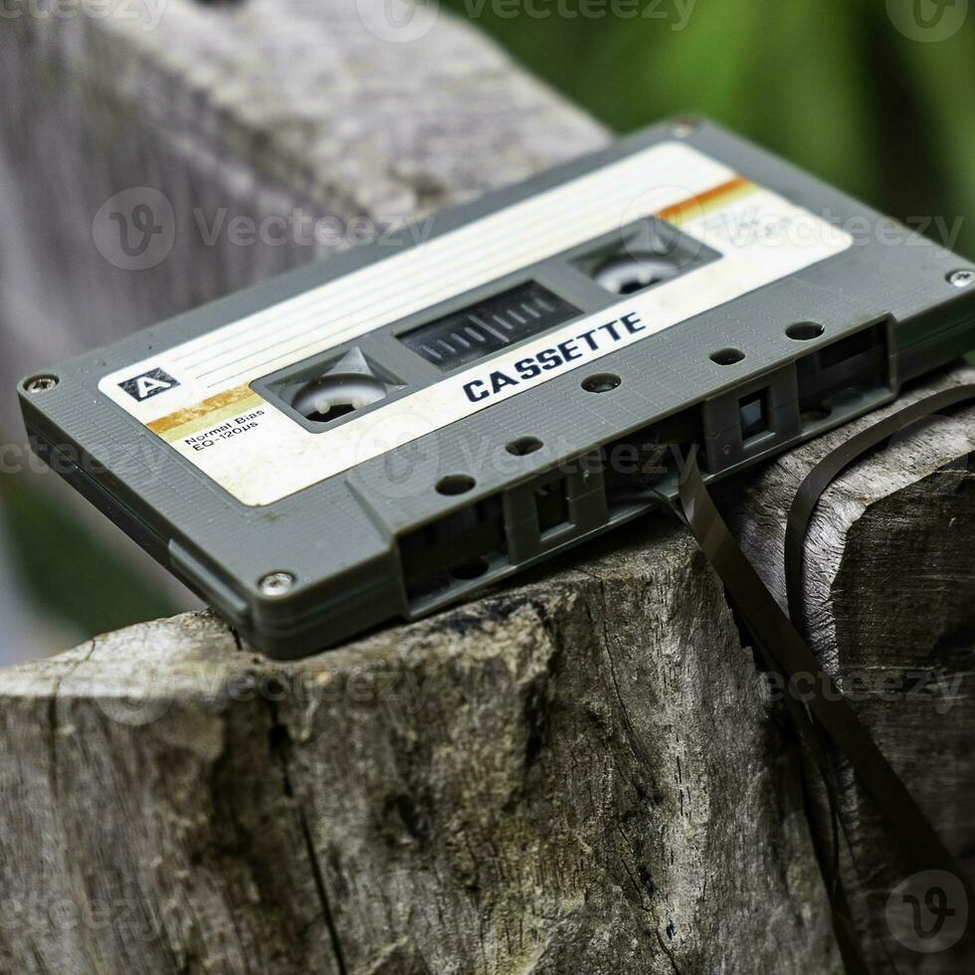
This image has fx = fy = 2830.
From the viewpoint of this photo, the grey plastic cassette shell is 33.7 centimetres away.
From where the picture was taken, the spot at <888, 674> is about 36.2 centimetres away.
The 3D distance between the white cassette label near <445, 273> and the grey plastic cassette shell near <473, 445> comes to 5.0 centimetres.
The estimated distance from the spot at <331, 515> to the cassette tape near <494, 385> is 3.3 centimetres.
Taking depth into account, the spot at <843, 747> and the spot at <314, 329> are 8.8 centimetres apart.
